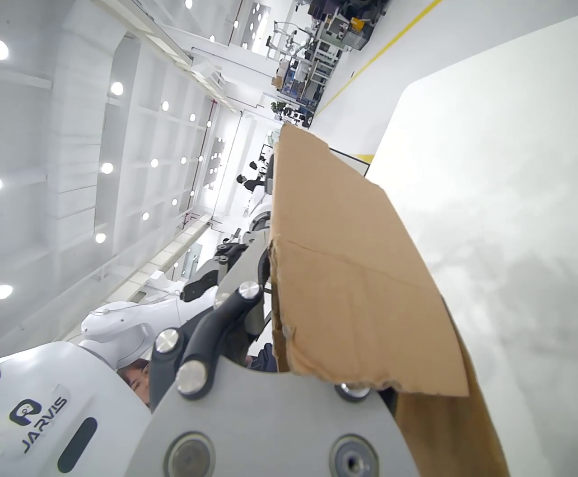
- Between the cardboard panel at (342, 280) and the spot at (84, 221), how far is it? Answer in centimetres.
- 588.8 centimetres
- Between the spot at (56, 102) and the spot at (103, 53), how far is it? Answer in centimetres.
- 124.7 centimetres
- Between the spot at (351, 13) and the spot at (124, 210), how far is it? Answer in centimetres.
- 595.8 centimetres
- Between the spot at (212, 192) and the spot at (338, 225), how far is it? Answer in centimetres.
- 780.0 centimetres
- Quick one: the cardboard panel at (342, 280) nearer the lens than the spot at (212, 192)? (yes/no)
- yes
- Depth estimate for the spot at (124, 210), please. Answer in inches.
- 202.7 inches
